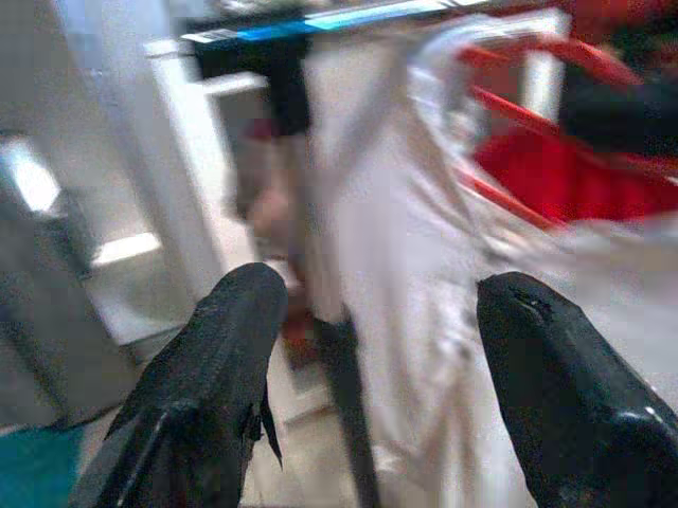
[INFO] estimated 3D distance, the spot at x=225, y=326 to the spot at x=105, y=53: 1.022 m
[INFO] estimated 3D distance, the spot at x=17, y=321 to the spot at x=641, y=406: 1.104 m
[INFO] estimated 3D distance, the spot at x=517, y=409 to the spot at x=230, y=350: 0.054 m
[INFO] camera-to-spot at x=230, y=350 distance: 0.067 m
